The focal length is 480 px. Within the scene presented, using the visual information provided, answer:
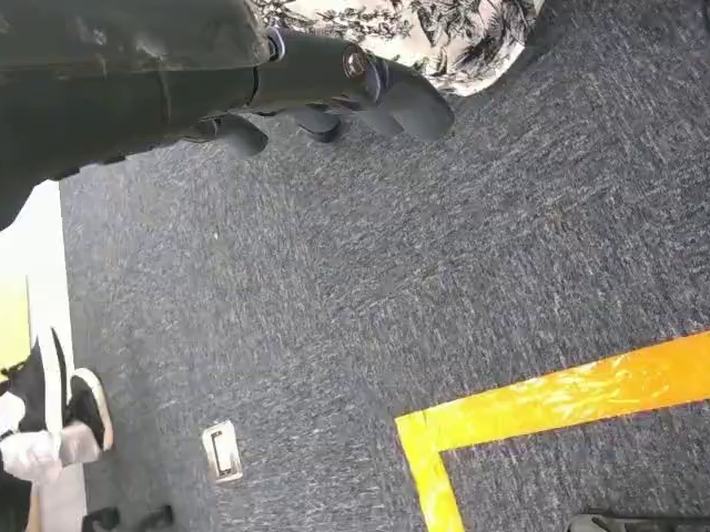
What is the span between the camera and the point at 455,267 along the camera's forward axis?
2.049 ft

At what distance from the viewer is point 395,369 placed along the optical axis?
0.667 metres

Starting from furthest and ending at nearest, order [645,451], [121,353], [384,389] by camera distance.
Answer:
[121,353] > [384,389] > [645,451]

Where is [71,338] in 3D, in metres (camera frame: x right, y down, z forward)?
(-0.817, 0.210, 1.319)

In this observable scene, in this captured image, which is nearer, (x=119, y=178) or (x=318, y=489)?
(x=318, y=489)

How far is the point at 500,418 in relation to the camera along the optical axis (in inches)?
22.61

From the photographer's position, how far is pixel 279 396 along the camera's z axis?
0.802 meters

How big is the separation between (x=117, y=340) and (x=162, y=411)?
259 millimetres

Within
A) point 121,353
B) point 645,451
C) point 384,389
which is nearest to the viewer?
point 645,451

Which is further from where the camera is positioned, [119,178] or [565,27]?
[119,178]

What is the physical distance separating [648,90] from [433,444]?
48.0 centimetres

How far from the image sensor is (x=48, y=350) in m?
1.126

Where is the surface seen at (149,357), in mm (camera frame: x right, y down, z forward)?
(-470, 209, 1057)

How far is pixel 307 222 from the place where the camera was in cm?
78.9

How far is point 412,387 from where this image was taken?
651 millimetres

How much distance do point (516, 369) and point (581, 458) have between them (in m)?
0.112

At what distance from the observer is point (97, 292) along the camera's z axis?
1239mm

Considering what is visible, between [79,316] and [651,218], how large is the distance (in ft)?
4.445

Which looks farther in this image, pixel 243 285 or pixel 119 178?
pixel 119 178

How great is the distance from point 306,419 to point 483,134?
50.3 centimetres

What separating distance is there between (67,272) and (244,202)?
0.812 metres

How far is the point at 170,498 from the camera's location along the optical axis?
3.192ft

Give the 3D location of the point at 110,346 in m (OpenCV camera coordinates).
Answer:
(-0.623, 0.205, 1.173)
